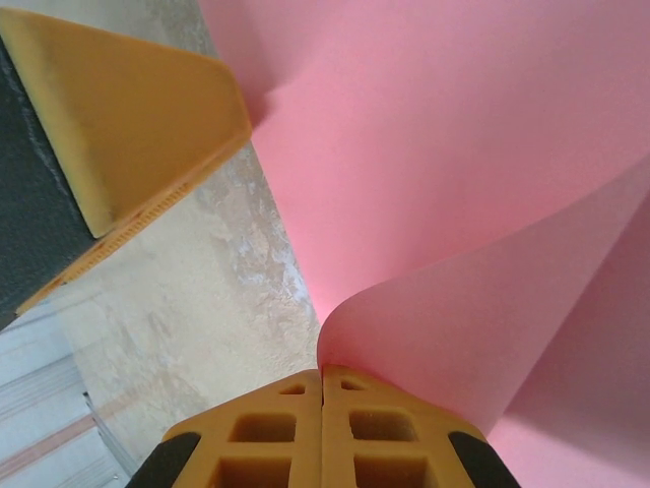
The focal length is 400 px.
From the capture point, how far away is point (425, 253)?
0.084m

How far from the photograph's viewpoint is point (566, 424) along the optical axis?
0.076m

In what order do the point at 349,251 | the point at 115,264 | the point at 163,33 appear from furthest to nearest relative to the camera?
the point at 115,264
the point at 163,33
the point at 349,251

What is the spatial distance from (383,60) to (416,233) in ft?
0.114

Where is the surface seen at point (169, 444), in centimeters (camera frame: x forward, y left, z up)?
(6.1, 2.3, -3.1)

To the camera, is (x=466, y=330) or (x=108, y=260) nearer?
(x=466, y=330)

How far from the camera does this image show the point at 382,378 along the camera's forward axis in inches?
3.17

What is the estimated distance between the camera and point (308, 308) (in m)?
0.125

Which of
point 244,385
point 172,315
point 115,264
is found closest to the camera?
point 244,385

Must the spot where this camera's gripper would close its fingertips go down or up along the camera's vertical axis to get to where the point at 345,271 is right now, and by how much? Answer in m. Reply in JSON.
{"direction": "up", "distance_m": 0.026}

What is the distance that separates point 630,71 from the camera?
0.175 feet

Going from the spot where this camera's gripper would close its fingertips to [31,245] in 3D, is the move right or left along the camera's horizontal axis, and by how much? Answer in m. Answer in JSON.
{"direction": "left", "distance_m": 0.047}

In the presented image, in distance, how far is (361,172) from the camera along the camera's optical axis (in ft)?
0.292

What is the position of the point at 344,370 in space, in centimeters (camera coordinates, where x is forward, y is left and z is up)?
(8.8, -0.5, -2.8)

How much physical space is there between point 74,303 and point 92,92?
43.5cm

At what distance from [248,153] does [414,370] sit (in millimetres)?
78

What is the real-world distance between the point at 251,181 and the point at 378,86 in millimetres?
57

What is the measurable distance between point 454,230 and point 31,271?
7.5 centimetres

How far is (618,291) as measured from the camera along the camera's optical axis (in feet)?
0.208

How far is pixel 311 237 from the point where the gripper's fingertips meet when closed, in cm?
3.8

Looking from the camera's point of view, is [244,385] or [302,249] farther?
[244,385]

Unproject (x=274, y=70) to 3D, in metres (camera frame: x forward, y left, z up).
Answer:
(0.098, 0.012, 0.042)

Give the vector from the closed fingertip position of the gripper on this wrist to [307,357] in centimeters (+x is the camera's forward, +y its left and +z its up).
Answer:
(4.1, 0.6, -0.5)

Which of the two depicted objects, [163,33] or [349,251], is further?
[163,33]

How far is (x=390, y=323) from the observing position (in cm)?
8.0

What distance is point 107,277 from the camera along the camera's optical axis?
0.287m

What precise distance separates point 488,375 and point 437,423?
0.050 ft
